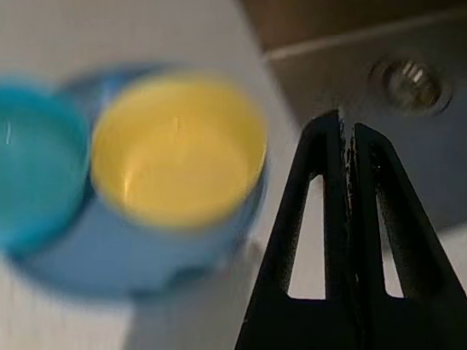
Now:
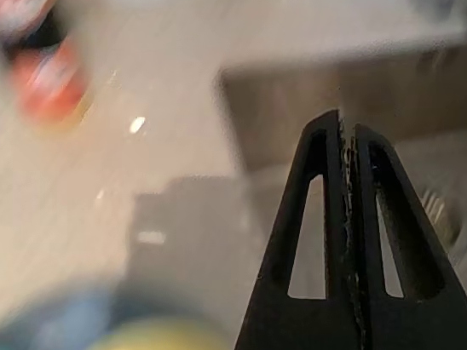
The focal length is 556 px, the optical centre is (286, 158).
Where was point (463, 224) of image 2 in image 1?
[442, 86]
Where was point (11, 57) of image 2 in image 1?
out of view
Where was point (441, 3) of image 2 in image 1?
out of view
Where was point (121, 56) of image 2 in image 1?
out of view
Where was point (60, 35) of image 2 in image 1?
out of view
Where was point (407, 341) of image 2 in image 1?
on the gripper
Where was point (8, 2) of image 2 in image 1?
out of view
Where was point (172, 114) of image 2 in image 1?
out of view
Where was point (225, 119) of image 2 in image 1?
out of view
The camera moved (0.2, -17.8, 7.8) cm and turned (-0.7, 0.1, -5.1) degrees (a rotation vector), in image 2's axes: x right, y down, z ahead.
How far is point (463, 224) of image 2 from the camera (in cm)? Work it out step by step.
In image 1: (442, 86)
Lens distortion: small
Corrected for the turn = (442, 86) rotated by (0.7, -0.1, 5.1) degrees = (447, 93)
Parallax in y = 93 - 224 = -131 px
Pixels from centre = 93 - 158 = -65 px
Depth = (focal length * move down - pixels from centre * move ahead) / parallax = (556 * (-17.8) - (-65) * 7.8) / (-131) = (-9896.8 - (-507)) / (-131) = -9389.8 / (-131) = 71.7 cm
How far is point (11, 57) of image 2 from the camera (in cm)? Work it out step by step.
In image 1: out of view, so can't triangulate
Depth ~ 37.1 cm
